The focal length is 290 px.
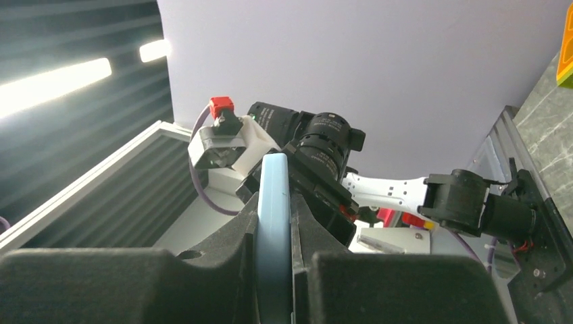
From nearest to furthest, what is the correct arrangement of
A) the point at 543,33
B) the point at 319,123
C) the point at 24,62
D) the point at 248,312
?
the point at 248,312, the point at 319,123, the point at 543,33, the point at 24,62

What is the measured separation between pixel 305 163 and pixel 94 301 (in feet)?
0.736

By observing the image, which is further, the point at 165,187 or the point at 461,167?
the point at 165,187

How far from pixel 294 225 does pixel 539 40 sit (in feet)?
2.174

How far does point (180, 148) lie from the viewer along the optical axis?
325.4cm

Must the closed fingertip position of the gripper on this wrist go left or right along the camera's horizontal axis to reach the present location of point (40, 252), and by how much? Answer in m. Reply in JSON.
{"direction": "left", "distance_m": 0.024}

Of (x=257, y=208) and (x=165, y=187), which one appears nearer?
(x=257, y=208)

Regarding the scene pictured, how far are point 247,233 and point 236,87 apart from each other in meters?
0.766

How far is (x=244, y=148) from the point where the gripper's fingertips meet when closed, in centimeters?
12.9

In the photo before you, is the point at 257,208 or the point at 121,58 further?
the point at 121,58

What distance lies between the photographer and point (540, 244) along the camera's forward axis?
38.7 cm

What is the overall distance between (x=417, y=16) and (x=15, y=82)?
2.092 m

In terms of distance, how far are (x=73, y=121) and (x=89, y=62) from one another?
0.495 meters

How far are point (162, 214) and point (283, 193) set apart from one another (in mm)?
3544

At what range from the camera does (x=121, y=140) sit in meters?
2.583

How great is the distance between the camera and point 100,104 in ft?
7.585

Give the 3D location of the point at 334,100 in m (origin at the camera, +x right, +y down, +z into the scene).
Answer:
(0.106, -0.150, 0.734)

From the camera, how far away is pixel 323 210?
25.0 centimetres

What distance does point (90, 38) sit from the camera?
6.855ft

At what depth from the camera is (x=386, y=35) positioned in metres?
0.606

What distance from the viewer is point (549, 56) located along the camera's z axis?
1.751ft

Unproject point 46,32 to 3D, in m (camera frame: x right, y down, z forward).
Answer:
(-1.557, -0.812, 1.839)

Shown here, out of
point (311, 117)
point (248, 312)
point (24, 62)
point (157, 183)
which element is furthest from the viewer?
point (157, 183)

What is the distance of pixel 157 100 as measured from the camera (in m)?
2.810

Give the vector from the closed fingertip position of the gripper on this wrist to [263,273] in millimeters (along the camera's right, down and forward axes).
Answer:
(-3, 15, -63)

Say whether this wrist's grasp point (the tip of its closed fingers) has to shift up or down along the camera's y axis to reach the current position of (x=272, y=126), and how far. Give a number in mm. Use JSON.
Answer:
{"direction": "up", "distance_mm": 57}

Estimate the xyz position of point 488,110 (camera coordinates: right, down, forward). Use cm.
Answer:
(42.4, -10.9, 62.7)
